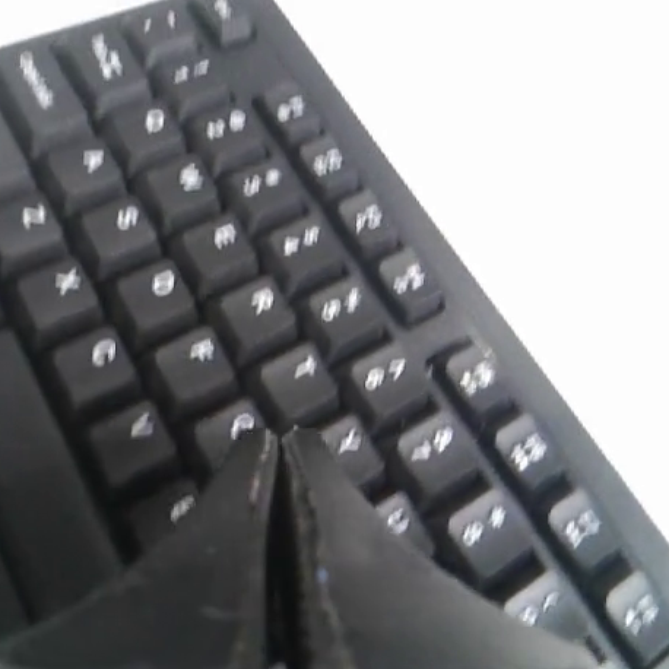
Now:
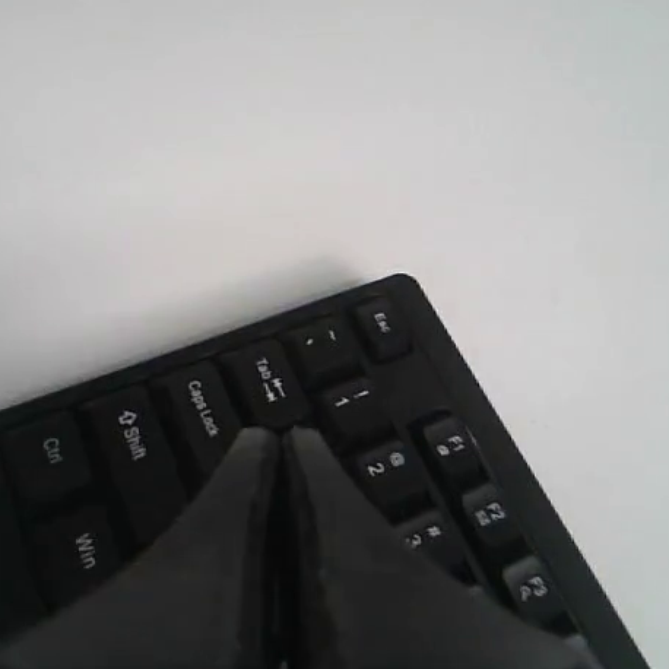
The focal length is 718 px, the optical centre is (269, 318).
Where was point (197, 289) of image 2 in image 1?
[44, 14]
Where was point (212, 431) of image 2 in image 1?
[46, 101]
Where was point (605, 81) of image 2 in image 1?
out of view
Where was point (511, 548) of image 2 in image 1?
[352, 185]
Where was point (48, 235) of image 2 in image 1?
out of view
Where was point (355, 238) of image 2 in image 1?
out of view
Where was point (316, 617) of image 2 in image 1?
on the gripper
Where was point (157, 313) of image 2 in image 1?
[1, 34]
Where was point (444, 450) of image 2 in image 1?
[286, 110]
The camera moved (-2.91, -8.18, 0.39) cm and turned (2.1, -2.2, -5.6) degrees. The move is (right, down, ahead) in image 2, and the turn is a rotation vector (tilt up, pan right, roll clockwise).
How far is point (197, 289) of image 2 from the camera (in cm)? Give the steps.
Same point in image 1: (44, 14)
Lens distortion: small
Corrected for the turn = (44, 14) rotated by (-2.1, 2.2, 5.6) degrees = (106, 29)
Disparity in y = 29 - 289 = -260 px
Pixels from centre = 29 - 318 = -289 px
Depth = (focal length * move down - pixels from centre * move ahead) / disparity = (718 * (-8.18) - (-289) * 0.39) / (-260) = (-5873.24 - (-112.71)) / (-260) = -5760.53 / (-260) = 22.2 cm
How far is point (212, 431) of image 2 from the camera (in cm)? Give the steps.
Same point in image 1: (46, 101)
Lens distortion: small
Corrected for the turn = (46, 101) rotated by (-2.1, 2.2, 5.6) degrees = (98, 113)
Disparity in y = 113 - 431 = -318 px
Pixels from centre = 113 - 318 = -205 px
Depth = (focal length * move down - pixels from centre * move ahead) / disparity = (718 * (-8.18) - (-205) * 0.39) / (-318) = (-5873.24 - (-79.95)) / (-318) = -5793.29 / (-318) = 18.2 cm
